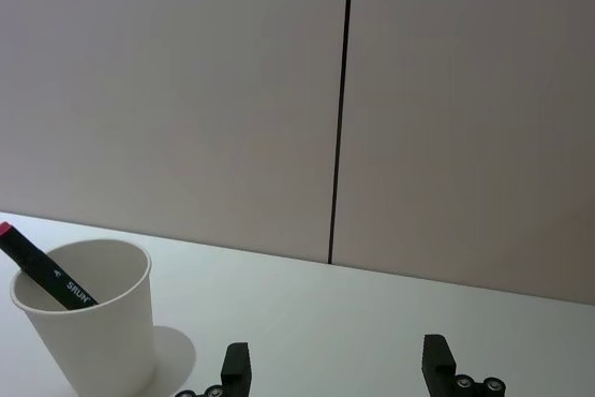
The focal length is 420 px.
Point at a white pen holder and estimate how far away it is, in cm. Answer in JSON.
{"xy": [88, 320], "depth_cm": 30.6}
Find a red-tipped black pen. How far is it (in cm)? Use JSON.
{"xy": [41, 265], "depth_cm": 32.3}
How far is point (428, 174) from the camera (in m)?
0.48
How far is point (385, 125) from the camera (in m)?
0.46
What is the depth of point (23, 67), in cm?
49.5
